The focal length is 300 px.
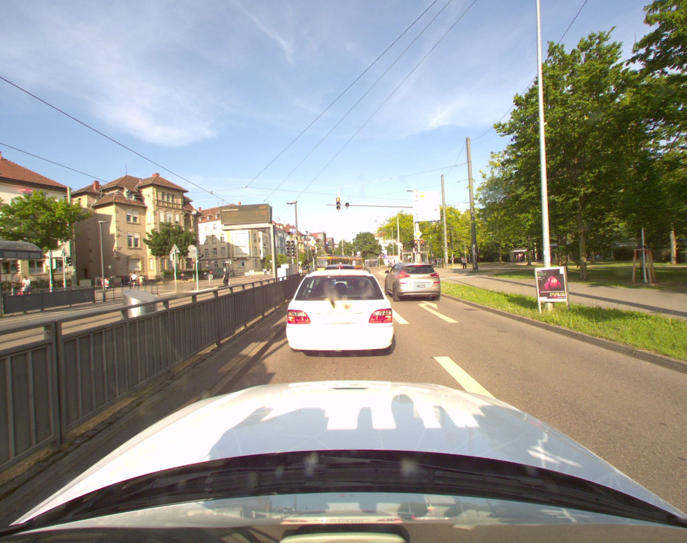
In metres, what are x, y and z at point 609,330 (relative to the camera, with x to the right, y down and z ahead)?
(5.10, 1.11, 5.91)

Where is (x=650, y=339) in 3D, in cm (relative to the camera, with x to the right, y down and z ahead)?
(503, 110, 506)

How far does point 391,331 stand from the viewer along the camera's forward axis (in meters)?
4.59

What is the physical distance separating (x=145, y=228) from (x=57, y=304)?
3961cm

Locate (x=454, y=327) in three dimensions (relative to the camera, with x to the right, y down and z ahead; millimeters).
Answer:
(2632, 1311, 7296)

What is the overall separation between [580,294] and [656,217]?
570 centimetres

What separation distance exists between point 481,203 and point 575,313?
58.9ft

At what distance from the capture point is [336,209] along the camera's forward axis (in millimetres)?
20388

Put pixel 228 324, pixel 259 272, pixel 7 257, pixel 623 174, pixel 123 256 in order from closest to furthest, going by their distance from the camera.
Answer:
pixel 228 324
pixel 7 257
pixel 623 174
pixel 123 256
pixel 259 272

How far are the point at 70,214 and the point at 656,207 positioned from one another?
142 ft

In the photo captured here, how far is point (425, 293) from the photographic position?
11998mm

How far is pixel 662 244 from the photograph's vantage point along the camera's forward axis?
4926 centimetres

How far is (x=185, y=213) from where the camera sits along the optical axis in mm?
53849

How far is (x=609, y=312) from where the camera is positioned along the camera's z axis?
274 inches

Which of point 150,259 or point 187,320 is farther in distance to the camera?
point 150,259

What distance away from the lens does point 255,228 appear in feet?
32.8

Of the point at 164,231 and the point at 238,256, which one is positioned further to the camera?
the point at 238,256

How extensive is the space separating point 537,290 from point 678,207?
593 centimetres

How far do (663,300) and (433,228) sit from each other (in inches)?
1866

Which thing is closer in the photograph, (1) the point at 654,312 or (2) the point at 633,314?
(2) the point at 633,314

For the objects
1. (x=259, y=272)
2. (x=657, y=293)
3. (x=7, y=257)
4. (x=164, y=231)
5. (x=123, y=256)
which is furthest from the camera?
(x=259, y=272)

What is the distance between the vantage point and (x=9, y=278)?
33.1 m

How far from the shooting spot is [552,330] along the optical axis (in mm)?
6742
